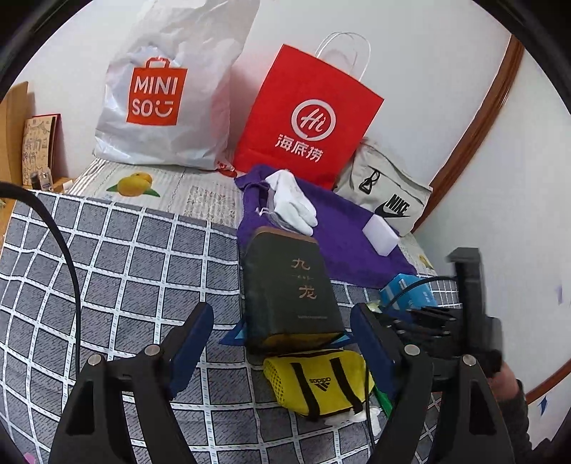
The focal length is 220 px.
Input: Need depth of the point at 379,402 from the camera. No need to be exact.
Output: 0.20 meters
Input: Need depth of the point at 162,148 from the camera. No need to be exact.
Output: 0.28 meters
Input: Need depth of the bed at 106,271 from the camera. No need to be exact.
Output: 0.17 meters
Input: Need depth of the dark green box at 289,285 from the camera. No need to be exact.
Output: 0.19 meters
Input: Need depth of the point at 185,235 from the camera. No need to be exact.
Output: 0.24 meters
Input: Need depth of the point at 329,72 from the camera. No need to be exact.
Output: 0.29 meters
